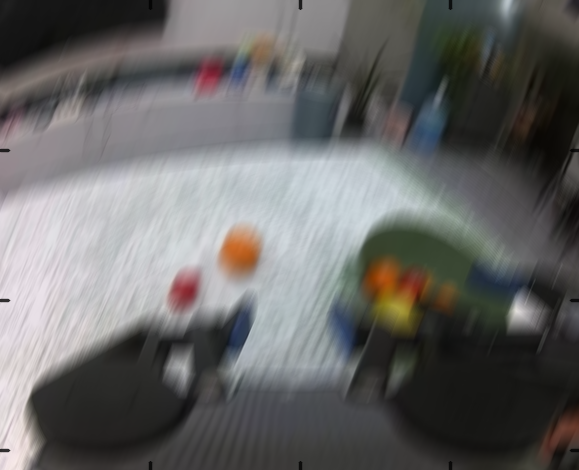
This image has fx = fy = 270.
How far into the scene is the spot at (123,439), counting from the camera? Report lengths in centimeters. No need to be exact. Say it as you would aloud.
Four centimetres.
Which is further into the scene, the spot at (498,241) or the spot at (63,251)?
The spot at (498,241).
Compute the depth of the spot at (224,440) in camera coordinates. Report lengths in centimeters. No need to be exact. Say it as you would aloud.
Four centimetres.
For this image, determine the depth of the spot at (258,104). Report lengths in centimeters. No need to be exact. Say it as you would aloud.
One hundred forty-three centimetres.
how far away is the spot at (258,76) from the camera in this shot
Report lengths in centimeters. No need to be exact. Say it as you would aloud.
One hundred forty-three centimetres.
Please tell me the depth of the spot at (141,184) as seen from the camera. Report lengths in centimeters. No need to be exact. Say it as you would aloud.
Forty-two centimetres.
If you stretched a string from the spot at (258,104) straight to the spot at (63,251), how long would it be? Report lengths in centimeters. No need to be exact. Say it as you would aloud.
One hundred forty-one centimetres.
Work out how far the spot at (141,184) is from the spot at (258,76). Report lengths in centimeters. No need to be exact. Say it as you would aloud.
One hundred thirty-six centimetres.
